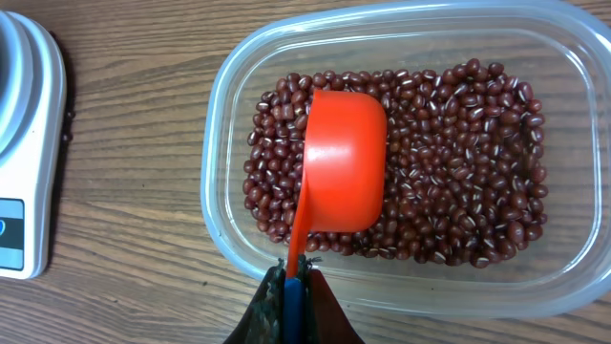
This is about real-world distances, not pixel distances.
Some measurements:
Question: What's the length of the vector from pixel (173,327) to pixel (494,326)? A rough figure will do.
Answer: The real-world distance between pixel (173,327) and pixel (494,326) is approximately 20 cm.

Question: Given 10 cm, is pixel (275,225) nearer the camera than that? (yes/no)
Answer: No.

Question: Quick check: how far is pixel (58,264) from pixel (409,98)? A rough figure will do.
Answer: Straight-line distance, pixel (58,264) to pixel (409,98): 29 cm.

